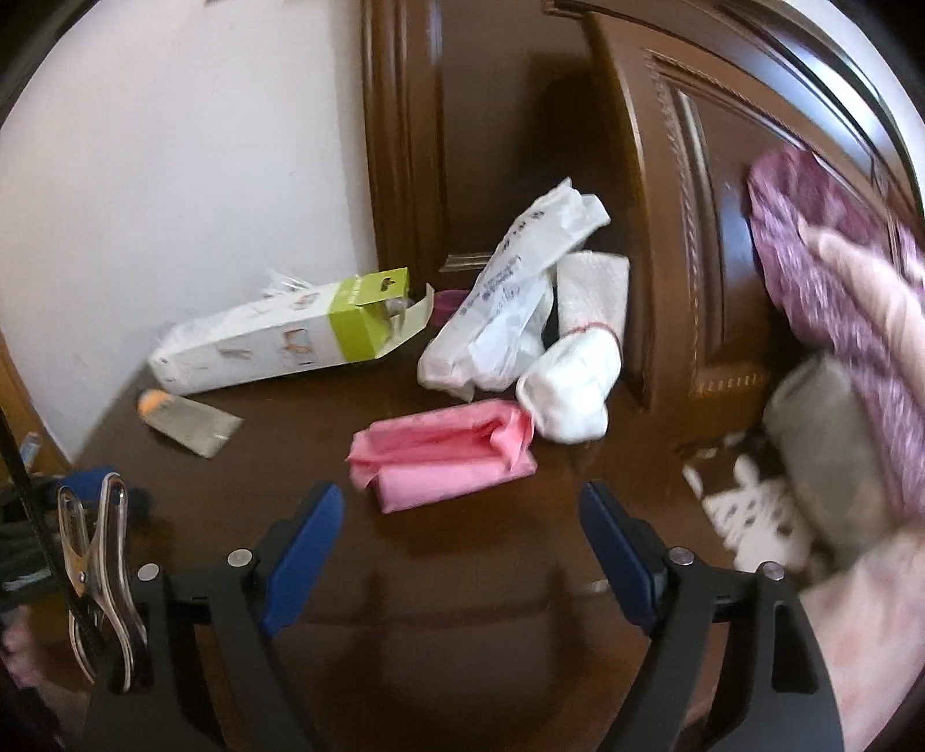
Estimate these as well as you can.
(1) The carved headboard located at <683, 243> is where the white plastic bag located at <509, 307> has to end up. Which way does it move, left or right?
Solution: right
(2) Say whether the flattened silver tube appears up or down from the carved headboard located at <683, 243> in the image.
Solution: down
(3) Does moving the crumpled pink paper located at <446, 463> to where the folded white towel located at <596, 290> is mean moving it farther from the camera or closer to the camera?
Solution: farther
